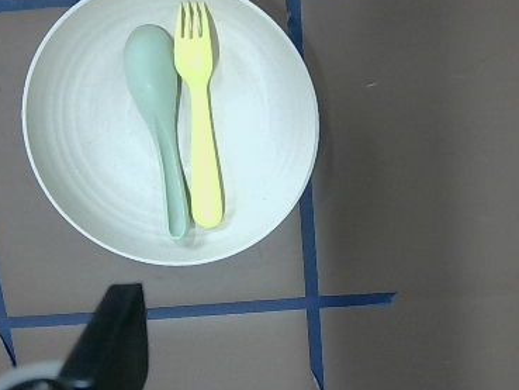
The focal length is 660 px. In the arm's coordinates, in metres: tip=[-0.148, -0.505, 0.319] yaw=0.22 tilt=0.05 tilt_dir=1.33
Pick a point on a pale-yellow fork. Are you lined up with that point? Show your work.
Pale-yellow fork: pixel (200, 138)
Going straight down, the gripper lands at: (310, 133)
Offset right in the image: about -0.076 m
Offset up in the image: about -0.005 m
Image right, in the arm's axes = (cos(yaw), sin(yaw)) = (cos(0.22), sin(0.22)) = (0.976, 0.218)
Image up, in the arm's axes = (-sin(yaw), cos(yaw)) = (-0.218, 0.976)
Move = offset right * image right + offset up * image up = -0.076 * (0.976, 0.218) + (-0.005) * (-0.218, 0.976) = (-0.073, -0.021) m
Target = tip + move = (-0.148, -0.505) + (-0.073, -0.021) = (-0.221, -0.526) m
Distance to move = sqrt((-0.073)^2 + (-0.021)^2) = 0.076 m
Lined up (within 0.02 m)? 0.076 >= 0.02, so no
